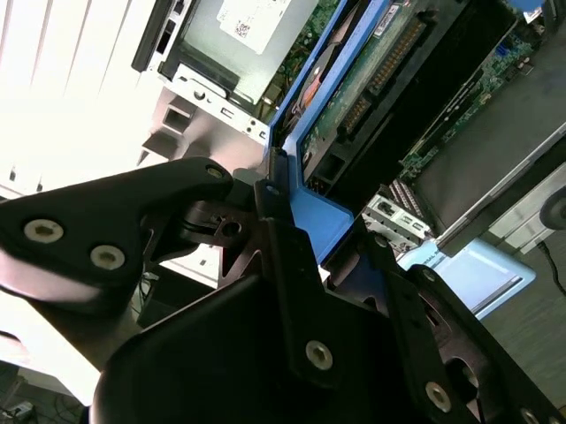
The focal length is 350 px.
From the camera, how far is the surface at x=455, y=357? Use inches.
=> 4.1 inches
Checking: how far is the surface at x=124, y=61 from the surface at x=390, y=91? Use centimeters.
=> 42.0 centimeters
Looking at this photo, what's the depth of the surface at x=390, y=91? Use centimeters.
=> 11.9 centimeters
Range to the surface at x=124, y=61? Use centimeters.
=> 43.5 centimeters
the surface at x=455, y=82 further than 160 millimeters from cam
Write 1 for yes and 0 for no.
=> 0
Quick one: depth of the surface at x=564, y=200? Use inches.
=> 20.6 inches
